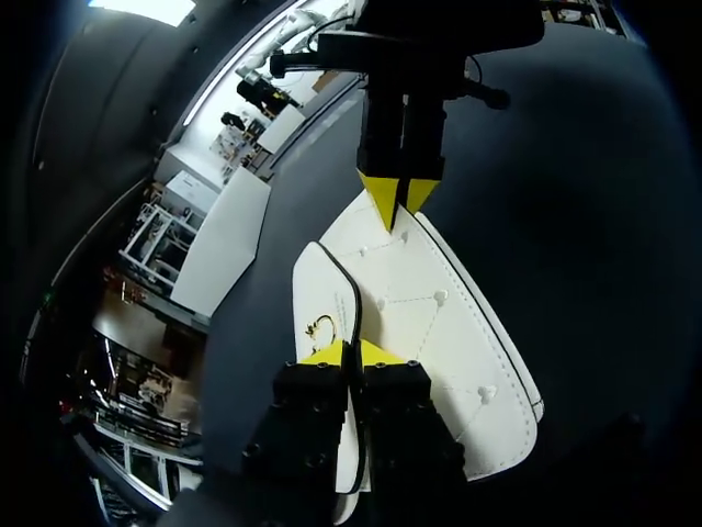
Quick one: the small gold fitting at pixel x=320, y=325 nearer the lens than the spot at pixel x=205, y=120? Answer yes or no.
yes

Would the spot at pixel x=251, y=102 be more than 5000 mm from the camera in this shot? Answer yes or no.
no

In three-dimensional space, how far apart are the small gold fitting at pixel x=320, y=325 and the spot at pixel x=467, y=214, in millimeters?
About 147 mm apart.

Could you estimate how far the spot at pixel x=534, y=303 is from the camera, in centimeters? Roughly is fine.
That's 11 cm.

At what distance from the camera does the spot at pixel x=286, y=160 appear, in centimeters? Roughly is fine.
Its depth is about 87 cm.

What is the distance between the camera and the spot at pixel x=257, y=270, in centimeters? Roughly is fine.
47 cm, roughly.

